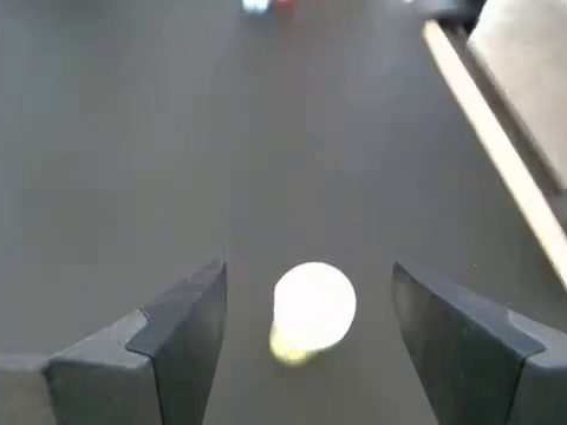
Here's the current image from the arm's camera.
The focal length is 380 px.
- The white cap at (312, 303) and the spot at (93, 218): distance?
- 13.5 cm
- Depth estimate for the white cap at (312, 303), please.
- 12.7 cm
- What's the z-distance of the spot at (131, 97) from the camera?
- 24.4 cm
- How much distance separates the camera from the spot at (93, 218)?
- 20.0 cm
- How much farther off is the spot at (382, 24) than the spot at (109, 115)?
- 7.0 cm
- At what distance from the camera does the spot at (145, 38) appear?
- 27.1 cm
